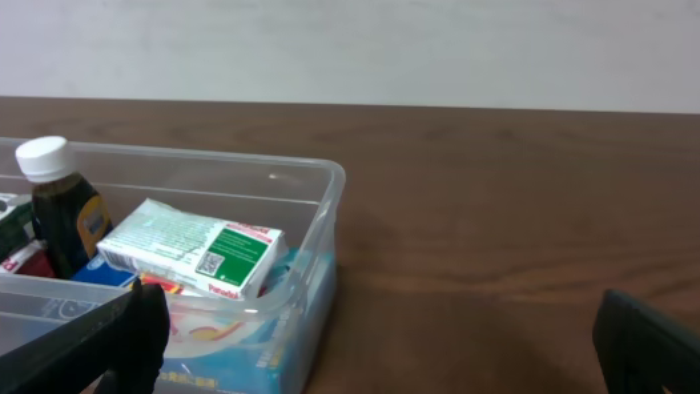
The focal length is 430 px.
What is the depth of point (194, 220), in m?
0.290
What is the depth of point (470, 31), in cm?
55.2
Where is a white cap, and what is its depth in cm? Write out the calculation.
Position in the image: (43, 153)
Edges: (39, 139), (53, 180)
Apparent size = √((53 − 39)² + (180 − 139)²) = 43 px
Real size ≈ 2.9 cm
Distance = focal length × real size ÷ apparent size = 430 × 2.9 ÷ 43 = 29.0 cm
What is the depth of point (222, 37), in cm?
59.2
